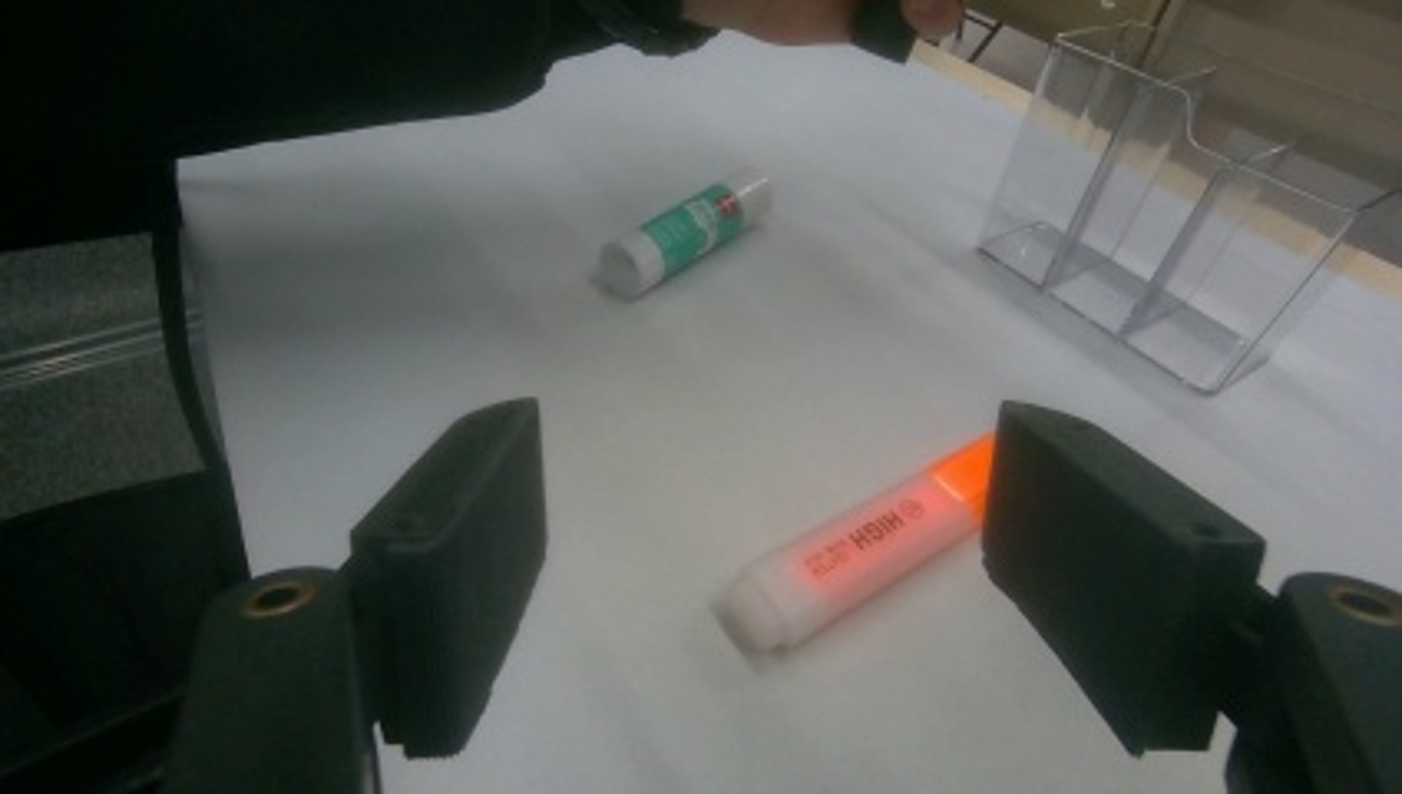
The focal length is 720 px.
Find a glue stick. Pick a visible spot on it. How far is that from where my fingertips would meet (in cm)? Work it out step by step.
Where the fingertips would meet: at (757, 439), depth ≈ 11.2 cm
Glue stick: at (821, 573), depth ≈ 20.1 cm
Forward = object depth − fingertip depth = 20.1 − 11.2 = 8.9 cm
Right of the fingertips ≈ 2.5 cm
Down from the fingertips ≈ 4.3 cm
Distance = √(forward² + right² + down²) = √(8.9² + 2.5² + 4.3²) = 10.2 cm
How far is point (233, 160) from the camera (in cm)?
36.3
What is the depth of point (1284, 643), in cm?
6.1
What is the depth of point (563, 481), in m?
0.24
